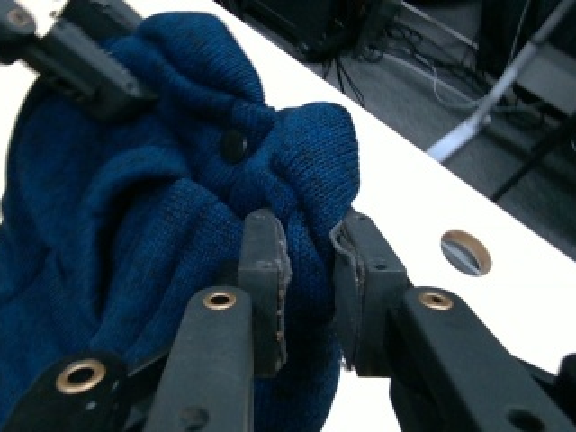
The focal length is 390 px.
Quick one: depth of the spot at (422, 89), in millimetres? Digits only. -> 1868
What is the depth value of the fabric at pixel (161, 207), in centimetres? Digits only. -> 10.8
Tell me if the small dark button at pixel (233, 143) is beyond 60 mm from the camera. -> Yes.
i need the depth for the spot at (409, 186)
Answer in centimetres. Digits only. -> 40.3
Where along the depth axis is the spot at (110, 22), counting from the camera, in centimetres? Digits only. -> 15.1
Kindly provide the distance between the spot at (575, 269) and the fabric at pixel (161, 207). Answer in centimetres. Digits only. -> 43.0
